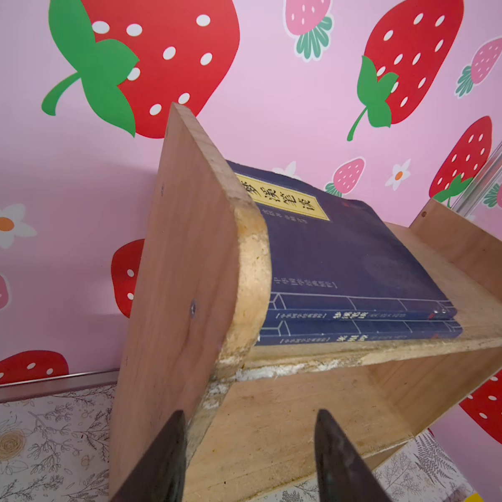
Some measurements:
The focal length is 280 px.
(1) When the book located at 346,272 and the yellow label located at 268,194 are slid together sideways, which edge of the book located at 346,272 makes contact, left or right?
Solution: Left
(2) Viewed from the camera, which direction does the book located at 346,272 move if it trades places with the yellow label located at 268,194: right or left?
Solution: Left
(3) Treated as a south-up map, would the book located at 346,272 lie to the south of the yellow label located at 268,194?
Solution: No
